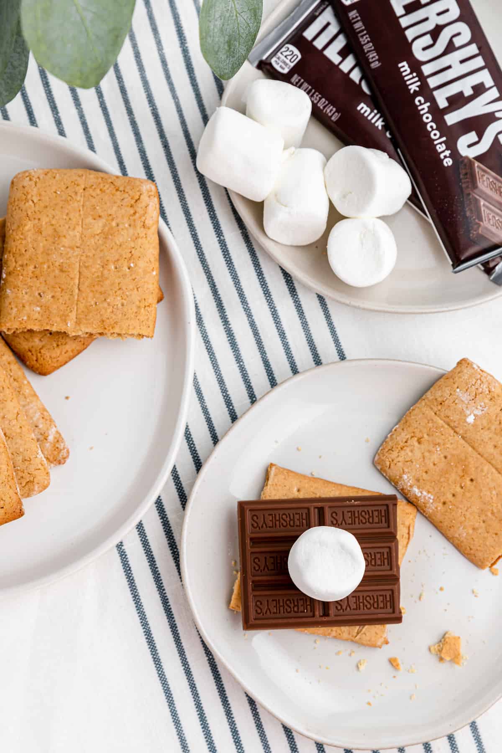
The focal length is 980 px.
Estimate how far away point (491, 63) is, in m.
0.409
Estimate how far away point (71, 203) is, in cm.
38.2
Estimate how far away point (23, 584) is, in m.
0.395
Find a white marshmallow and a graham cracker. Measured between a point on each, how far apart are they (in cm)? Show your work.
White marshmallow: pixel (298, 199), depth ≈ 39.3 cm
Graham cracker: pixel (330, 489), depth ≈ 41.1 cm
Gap across the image ≈ 11.9 cm
Depth gap = 41.1 - 39.3 = 1.8 cm
Straight-line distance = sqrt(gap across the image^2 + depth gap^2) = sqrt(11.9^2 + 1.8^2) = 12.0 cm
